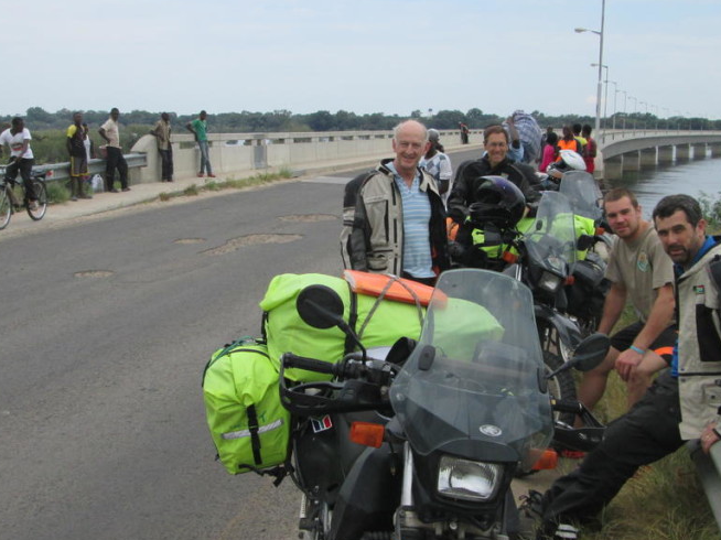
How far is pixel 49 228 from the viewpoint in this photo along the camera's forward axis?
15619 mm

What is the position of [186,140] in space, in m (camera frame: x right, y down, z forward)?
(-5.29, -3.95, 28.68)

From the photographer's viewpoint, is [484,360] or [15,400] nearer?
[484,360]

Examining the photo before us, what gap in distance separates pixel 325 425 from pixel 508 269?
3257 mm

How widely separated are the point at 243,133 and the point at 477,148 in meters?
13.2

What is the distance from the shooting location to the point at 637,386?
16.8 ft

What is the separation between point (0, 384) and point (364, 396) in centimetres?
472

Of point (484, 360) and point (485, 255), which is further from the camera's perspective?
point (485, 255)

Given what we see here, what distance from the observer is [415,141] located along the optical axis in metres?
5.90

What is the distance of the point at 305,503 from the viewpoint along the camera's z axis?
3.66m

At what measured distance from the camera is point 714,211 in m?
27.3

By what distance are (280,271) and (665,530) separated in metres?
7.74

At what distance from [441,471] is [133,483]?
10.2ft

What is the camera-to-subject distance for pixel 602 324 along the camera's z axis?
5.67 meters

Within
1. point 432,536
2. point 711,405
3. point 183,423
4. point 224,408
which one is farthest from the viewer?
point 183,423

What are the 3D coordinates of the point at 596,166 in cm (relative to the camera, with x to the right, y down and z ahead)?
(505, -221, 2036)

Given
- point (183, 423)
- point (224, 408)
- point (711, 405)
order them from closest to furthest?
point (224, 408), point (711, 405), point (183, 423)

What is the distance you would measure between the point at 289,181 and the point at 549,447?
77.8 feet

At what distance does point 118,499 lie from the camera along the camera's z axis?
497cm

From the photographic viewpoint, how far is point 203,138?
83.6 ft

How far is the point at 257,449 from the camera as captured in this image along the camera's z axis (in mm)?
3351

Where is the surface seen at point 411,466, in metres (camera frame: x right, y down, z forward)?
(0.14, 0.55, 2.68)
